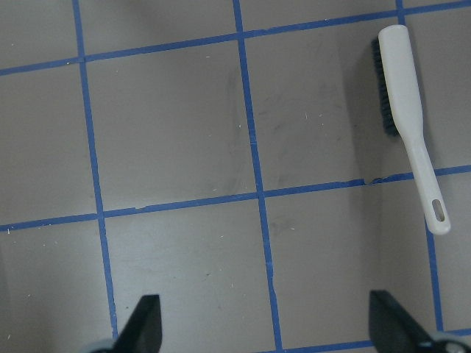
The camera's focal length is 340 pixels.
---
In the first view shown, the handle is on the right.
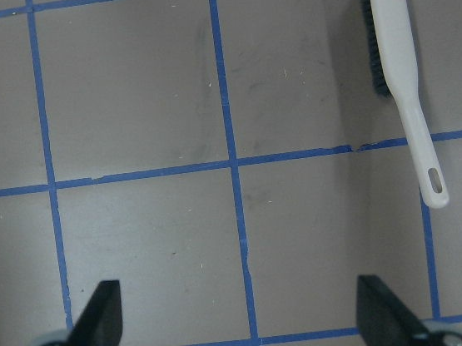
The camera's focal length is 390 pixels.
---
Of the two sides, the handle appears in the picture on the right.
